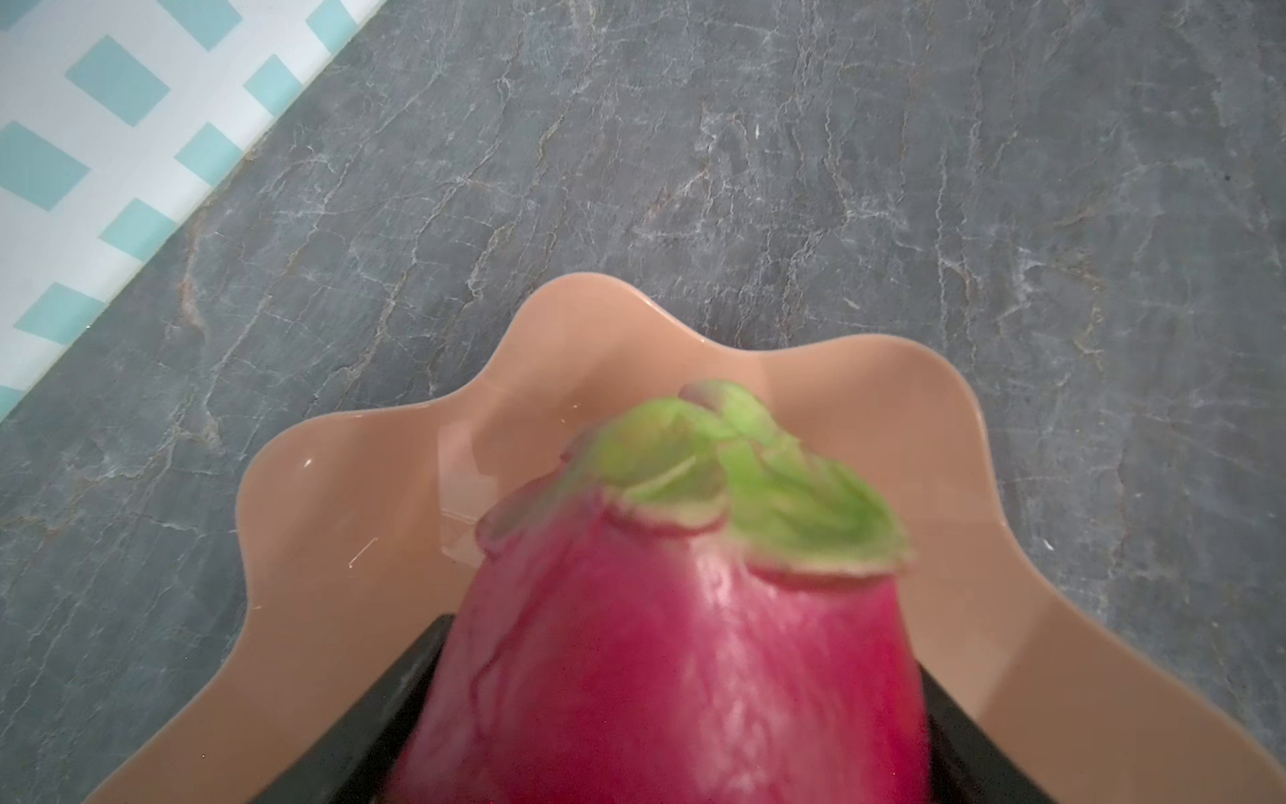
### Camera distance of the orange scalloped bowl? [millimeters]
137

